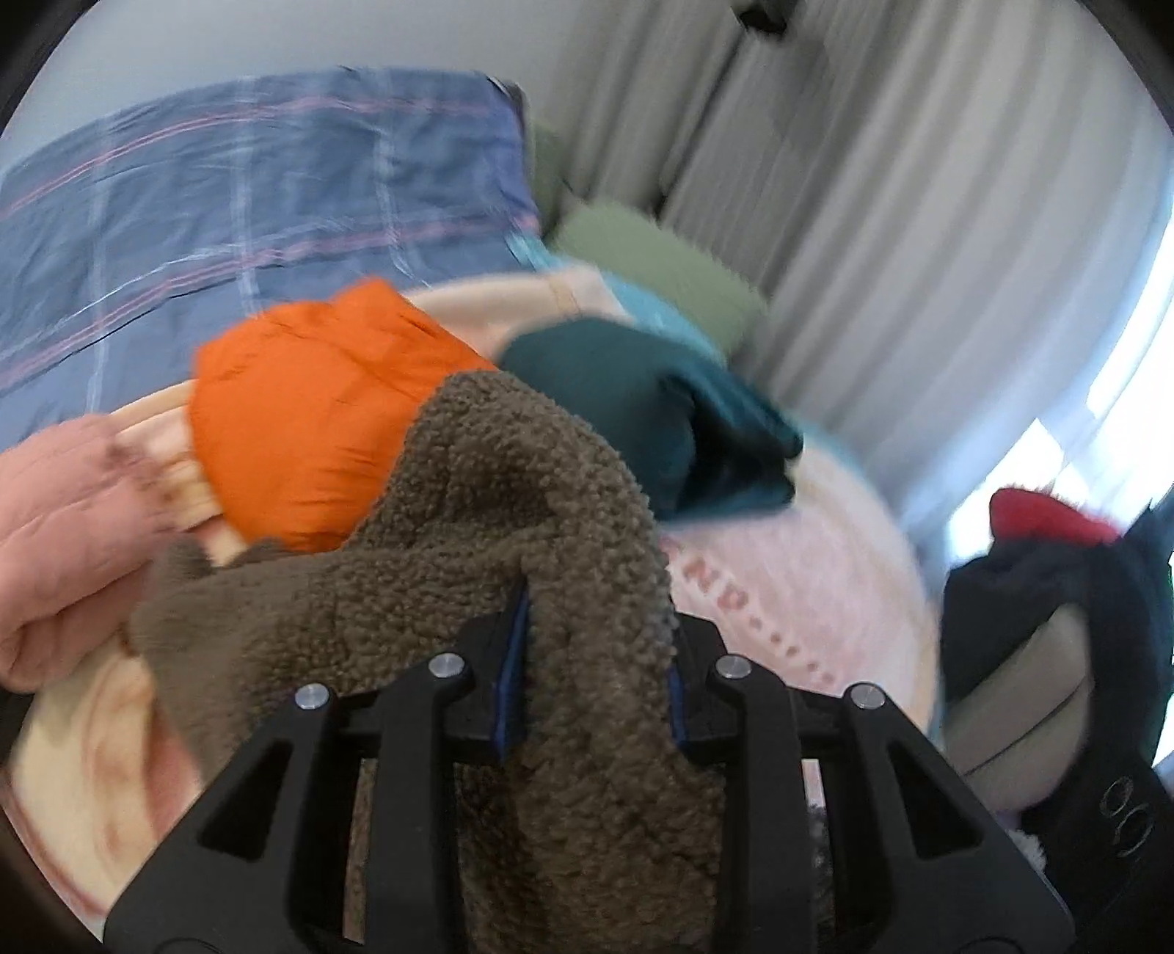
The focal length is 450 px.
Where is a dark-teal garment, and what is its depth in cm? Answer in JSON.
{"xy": [706, 448], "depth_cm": 41.0}
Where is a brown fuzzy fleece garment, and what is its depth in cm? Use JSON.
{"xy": [588, 842], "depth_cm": 6.3}
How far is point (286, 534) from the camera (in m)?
0.239
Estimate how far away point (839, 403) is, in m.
0.953
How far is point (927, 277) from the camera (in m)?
0.685
